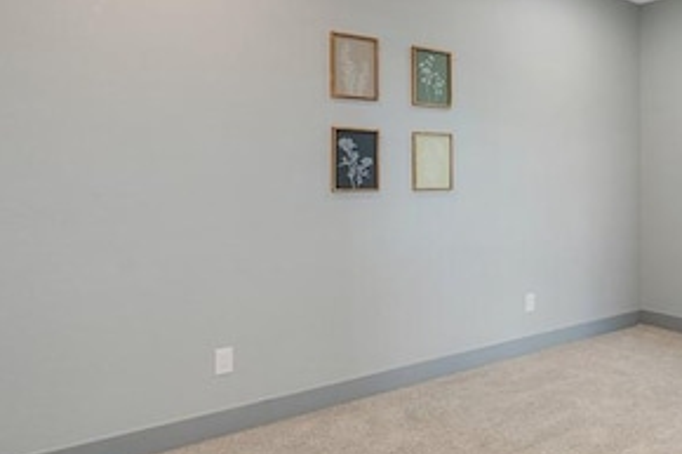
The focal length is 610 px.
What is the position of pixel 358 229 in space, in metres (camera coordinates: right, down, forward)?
(0.13, 0.01, 3.57)

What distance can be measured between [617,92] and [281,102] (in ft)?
9.12

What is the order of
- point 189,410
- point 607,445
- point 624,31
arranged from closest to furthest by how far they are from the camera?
point 607,445 → point 189,410 → point 624,31

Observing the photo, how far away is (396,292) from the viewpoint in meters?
3.70

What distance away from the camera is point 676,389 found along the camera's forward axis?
3.24 metres

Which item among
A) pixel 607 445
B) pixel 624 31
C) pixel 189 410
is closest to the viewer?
pixel 607 445

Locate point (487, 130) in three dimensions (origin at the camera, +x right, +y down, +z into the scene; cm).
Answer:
(99, -64, 394)

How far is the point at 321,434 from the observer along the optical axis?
3196mm

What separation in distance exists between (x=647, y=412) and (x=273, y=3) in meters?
2.89

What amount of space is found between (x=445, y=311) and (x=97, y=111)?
2162mm

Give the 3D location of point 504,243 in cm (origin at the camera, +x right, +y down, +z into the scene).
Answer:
(113, 12, 405)

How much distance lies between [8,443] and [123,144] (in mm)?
1263

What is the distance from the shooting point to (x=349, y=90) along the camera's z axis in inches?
137

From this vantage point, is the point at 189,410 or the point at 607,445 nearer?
the point at 607,445

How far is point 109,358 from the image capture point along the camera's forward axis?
10.1 ft

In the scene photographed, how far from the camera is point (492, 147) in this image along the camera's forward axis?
396cm

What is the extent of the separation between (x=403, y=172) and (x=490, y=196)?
0.70 meters

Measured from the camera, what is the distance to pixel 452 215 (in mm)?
3847

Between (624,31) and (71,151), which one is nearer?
(71,151)

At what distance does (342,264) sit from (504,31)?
1914 millimetres

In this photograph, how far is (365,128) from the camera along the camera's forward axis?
3.54 m

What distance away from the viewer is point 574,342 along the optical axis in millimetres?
4341

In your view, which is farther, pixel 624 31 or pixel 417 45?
pixel 624 31
